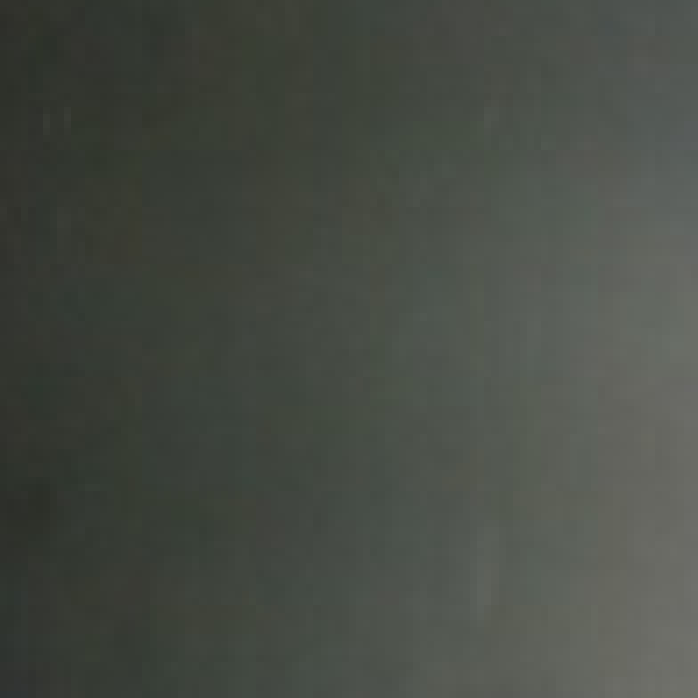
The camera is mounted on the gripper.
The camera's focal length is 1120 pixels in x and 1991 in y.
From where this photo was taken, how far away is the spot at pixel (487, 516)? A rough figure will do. 260 mm or so.
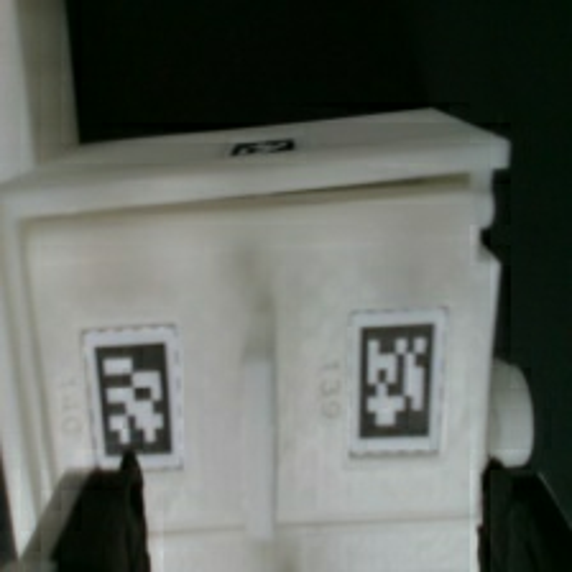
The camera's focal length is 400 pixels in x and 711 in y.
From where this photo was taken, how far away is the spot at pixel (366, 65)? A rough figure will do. 153 mm or so.
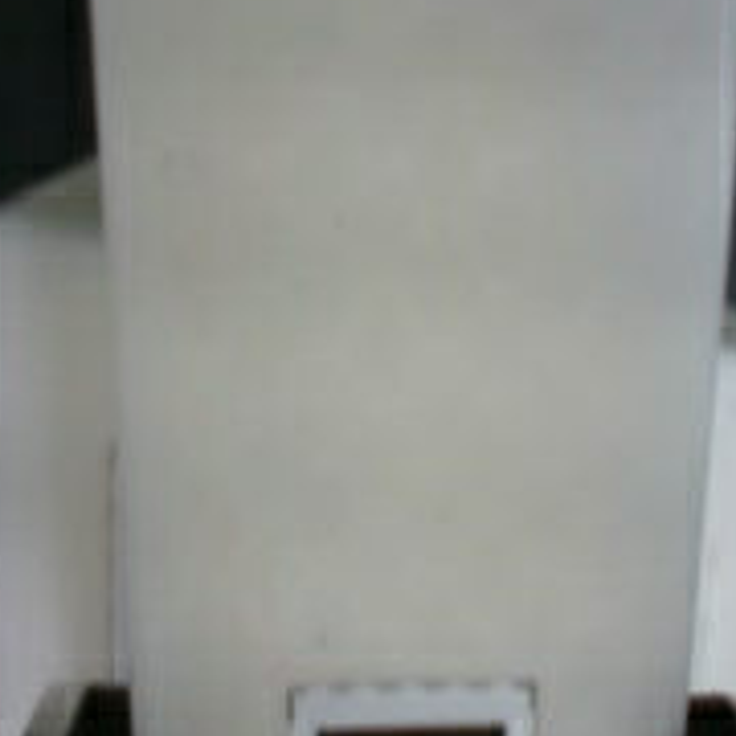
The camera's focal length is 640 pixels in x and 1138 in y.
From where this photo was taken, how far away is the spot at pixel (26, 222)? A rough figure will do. 101 mm or so.
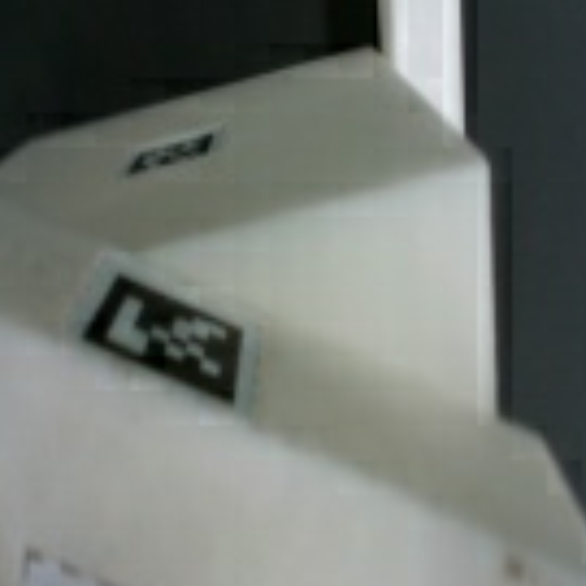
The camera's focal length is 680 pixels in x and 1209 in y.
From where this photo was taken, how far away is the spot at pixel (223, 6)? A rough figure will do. 238 mm or so.
